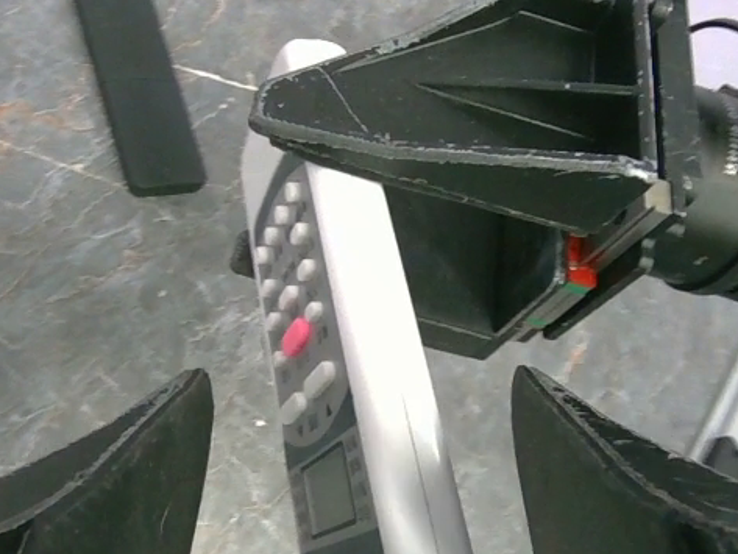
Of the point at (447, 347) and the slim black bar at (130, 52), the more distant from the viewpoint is the slim black bar at (130, 52).
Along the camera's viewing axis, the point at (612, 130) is 15.1 cm out.
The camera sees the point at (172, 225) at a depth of 32.7 cm.
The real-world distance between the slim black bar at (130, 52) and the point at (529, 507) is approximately 29.9 cm.
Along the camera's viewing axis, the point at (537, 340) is 44.2 cm out.
